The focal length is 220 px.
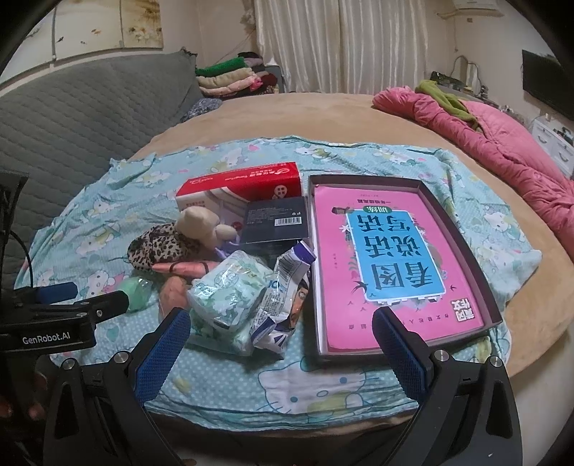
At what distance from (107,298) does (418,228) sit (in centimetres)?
38.9

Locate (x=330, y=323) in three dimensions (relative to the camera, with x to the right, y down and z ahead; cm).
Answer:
(4.7, 7.8, 20.9)

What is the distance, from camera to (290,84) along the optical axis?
2.185m

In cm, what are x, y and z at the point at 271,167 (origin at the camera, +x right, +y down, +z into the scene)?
(-1.6, -10.9, 29.8)

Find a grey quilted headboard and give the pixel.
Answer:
(89, 107)

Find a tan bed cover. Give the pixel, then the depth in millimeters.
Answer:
(323, 114), 841 millimeters

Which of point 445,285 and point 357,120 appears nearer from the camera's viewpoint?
point 445,285

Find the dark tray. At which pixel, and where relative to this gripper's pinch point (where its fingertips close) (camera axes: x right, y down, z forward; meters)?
(455, 241), offset (0.255, -0.042, 0.126)

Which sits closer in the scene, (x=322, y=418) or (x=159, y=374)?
(x=159, y=374)

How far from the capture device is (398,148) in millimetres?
542

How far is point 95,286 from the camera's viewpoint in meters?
0.260

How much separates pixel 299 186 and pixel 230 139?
515mm

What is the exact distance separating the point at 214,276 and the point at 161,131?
1183 mm

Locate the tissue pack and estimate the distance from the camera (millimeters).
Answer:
[229,290], 183 millimeters

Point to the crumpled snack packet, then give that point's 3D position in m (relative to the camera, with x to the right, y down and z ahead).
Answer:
(283, 305), at (0.000, 0.051, 0.184)

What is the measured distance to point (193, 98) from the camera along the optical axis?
1317mm

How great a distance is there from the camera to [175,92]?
1.075 metres

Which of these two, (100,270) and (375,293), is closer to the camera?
(375,293)

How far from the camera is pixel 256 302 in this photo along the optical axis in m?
0.189

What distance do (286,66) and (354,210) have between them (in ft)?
8.776

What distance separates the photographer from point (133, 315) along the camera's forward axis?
0.737 ft

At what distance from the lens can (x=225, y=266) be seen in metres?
0.205

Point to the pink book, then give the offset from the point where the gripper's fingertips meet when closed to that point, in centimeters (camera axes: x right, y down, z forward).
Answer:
[394,261], offset (14.3, -1.6, 13.1)
